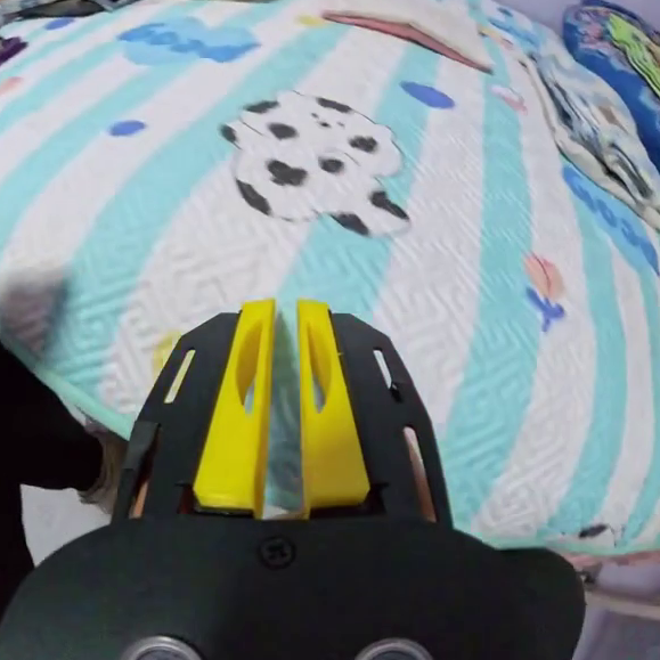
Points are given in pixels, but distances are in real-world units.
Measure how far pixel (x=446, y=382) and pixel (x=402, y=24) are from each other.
22.9 inches
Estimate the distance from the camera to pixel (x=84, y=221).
7.9 inches
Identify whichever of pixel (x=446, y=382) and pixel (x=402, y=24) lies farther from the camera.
pixel (x=402, y=24)
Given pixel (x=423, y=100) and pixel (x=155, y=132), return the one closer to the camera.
pixel (x=155, y=132)
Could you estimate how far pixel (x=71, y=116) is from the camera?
9.1 inches
